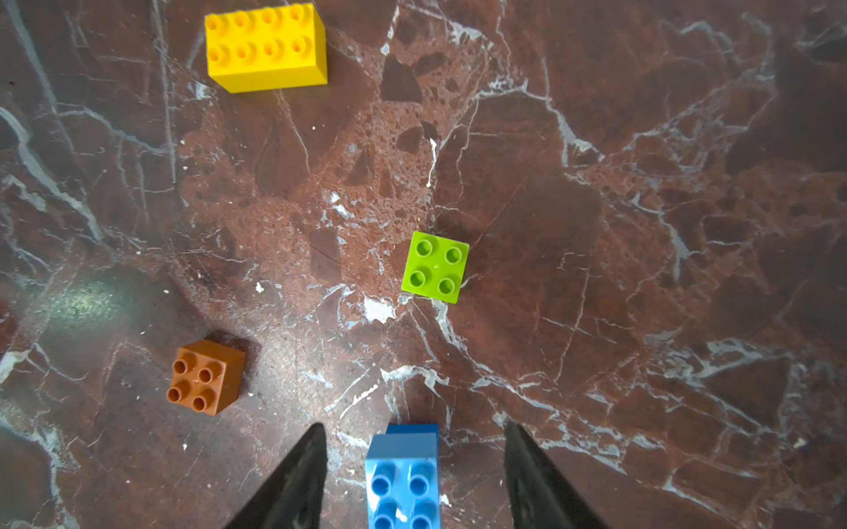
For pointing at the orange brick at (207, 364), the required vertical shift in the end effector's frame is down.
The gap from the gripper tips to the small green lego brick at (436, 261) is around 9 centimetres.
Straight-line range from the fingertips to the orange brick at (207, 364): 15 centimetres.
